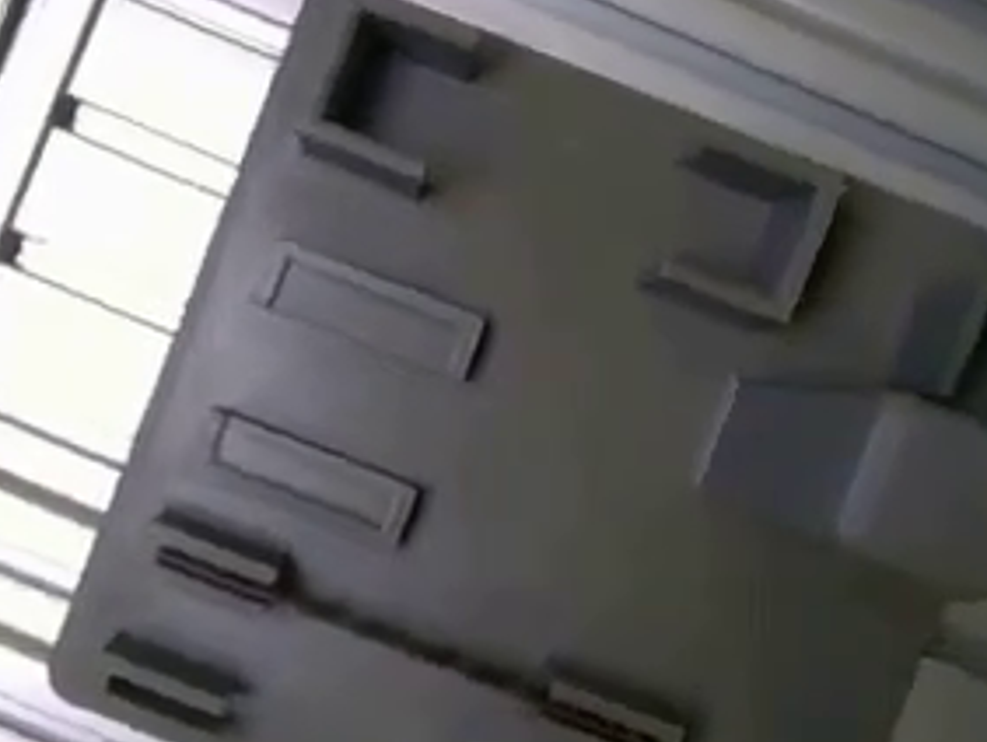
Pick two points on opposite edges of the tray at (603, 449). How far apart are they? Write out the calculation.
Actual size ≈ 21.6 cm
Opposite edges: (179, 329), (935, 625)
Size in pixels = √((935 − 179)² + (625 − 329)²) = 812 px
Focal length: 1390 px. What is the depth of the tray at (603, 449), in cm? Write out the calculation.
Distance = focal length × actual size / size in pixels = 1390 × 21.6 / 812 = 37.0 cm
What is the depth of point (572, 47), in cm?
36.6
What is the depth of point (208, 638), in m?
0.367
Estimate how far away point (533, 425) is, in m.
0.364
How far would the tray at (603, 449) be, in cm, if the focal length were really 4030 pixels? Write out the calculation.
Distance = focal length × actual size / size in pixels = 4030 × 21.6 / 812 = 107.2 cm
